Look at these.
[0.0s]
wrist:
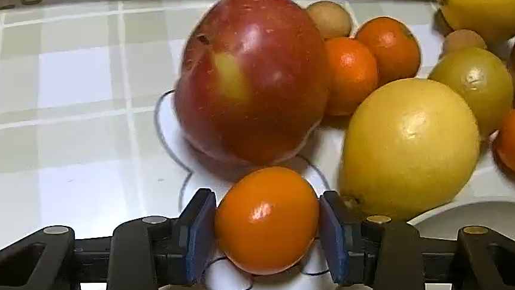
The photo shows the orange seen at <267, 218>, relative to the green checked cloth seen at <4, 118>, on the right.
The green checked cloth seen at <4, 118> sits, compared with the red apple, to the left in the photo.
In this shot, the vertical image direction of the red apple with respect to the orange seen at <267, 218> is up.
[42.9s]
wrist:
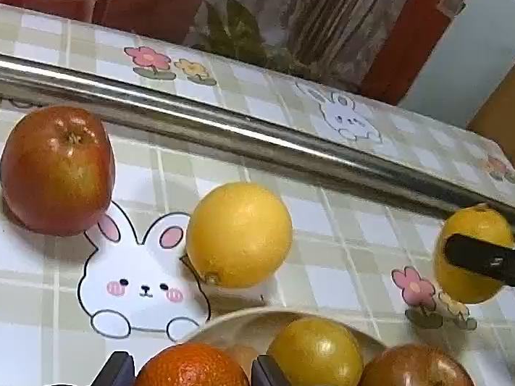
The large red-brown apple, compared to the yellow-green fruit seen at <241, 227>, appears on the left side in the image.
